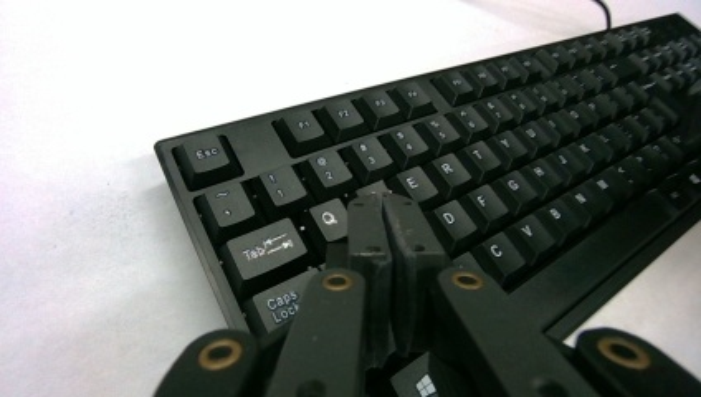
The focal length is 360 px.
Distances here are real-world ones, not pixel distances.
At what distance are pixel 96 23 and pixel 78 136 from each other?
0.241 feet

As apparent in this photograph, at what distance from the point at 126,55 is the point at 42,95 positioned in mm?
39

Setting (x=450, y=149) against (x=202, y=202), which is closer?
(x=202, y=202)

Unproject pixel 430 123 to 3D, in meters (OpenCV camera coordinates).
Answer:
(0.035, -0.033, 0.157)

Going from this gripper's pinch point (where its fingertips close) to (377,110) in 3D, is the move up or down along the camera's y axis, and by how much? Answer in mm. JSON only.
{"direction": "up", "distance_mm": 45}

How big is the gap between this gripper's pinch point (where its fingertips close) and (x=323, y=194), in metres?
0.026

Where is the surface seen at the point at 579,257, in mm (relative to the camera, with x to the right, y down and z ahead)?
(90, 23, 140)

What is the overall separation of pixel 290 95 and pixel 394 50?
0.080 meters

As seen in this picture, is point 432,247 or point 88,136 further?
point 88,136

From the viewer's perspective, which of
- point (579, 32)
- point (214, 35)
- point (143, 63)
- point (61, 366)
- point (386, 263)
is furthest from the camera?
point (579, 32)

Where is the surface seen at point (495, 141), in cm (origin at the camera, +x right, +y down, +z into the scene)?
(6.5, -2.6, 16.2)

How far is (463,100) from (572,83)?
0.257ft

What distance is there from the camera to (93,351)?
0.104 meters

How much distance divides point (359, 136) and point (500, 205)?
0.063 m

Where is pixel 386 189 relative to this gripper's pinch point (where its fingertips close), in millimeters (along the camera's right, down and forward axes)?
(3, -11, 19)

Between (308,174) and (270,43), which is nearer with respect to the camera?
(308,174)

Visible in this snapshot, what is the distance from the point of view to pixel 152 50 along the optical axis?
0.174 metres

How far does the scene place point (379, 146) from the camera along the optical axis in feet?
0.468

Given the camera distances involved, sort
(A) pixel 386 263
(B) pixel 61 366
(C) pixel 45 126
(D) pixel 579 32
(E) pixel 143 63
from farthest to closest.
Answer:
(D) pixel 579 32, (E) pixel 143 63, (C) pixel 45 126, (B) pixel 61 366, (A) pixel 386 263

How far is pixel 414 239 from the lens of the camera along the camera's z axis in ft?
0.259

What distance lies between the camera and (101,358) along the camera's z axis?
104 mm

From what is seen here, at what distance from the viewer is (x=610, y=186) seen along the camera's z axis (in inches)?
6.48

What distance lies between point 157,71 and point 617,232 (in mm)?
218

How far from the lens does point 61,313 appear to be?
107 mm

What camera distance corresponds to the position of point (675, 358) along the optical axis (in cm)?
14.6

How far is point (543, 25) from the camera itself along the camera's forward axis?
281 millimetres

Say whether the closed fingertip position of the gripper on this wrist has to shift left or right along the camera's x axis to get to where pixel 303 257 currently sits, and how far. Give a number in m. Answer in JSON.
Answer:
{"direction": "left", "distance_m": 0.024}
